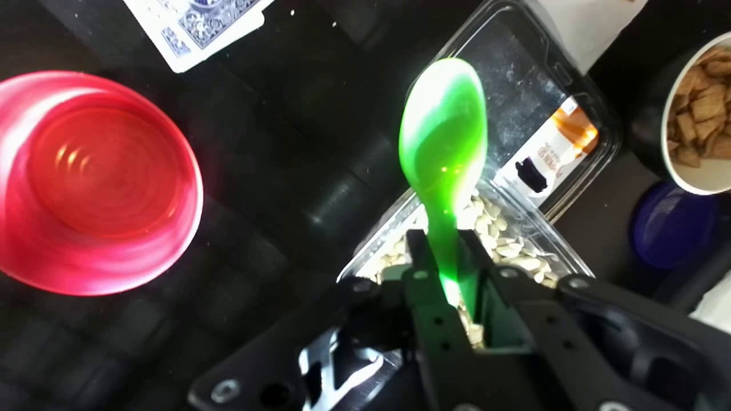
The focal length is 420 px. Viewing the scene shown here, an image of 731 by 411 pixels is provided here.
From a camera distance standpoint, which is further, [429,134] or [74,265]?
[74,265]

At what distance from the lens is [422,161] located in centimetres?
16.6

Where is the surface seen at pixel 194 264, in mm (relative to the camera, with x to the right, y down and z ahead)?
(-124, 39, 299)

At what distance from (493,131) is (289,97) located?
158 millimetres

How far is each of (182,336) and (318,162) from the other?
16.4 cm

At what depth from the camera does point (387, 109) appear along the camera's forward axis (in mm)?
303

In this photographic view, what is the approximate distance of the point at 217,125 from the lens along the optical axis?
27.9 centimetres

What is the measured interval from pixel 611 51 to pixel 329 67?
22.9cm

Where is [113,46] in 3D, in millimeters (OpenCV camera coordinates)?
(-153, -98, 252)

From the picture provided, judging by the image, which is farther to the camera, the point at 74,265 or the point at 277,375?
the point at 74,265

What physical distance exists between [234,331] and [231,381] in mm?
254

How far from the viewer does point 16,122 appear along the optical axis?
0.763 ft

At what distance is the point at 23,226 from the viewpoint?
247mm

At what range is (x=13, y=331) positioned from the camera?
0.280 metres

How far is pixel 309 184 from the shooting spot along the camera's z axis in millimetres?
305

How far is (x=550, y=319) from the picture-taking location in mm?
98

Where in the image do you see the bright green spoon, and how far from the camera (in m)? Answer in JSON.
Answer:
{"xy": [446, 131], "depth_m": 0.163}

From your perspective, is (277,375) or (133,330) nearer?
(277,375)
